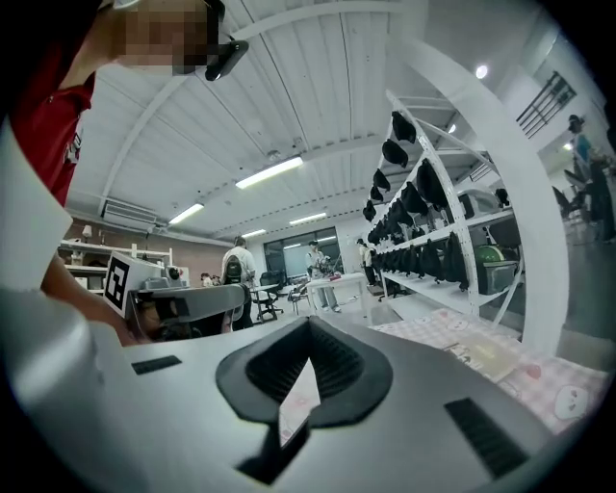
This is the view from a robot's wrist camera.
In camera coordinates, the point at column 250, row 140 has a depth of 1824 mm.
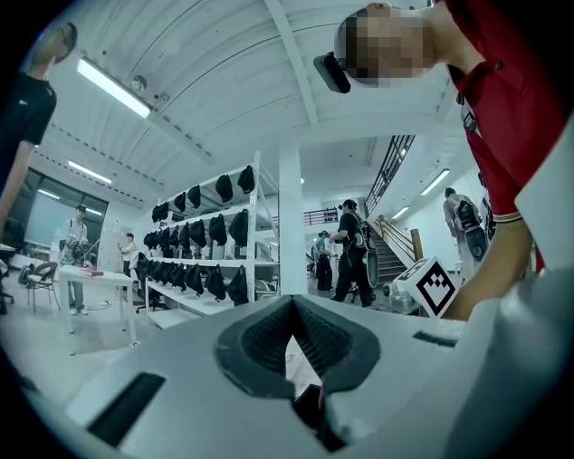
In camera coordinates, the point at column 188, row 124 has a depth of 1486 mm.
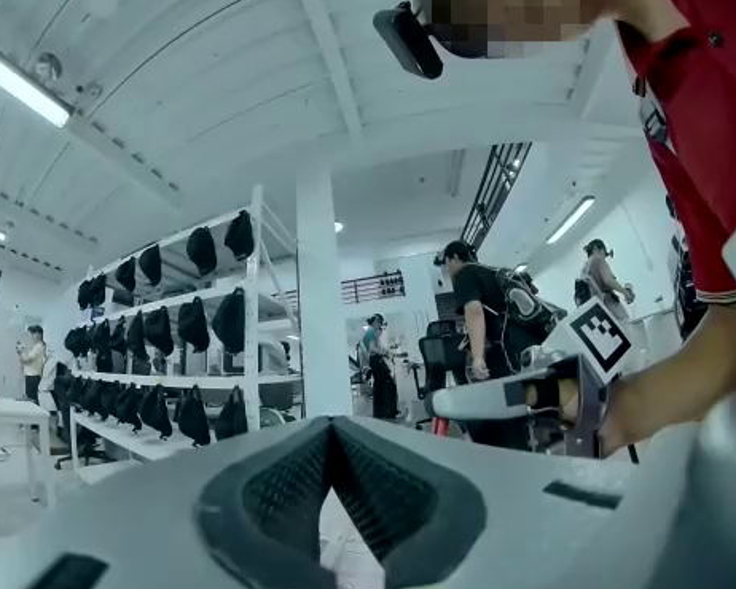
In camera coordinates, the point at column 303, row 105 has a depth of 1555 mm.
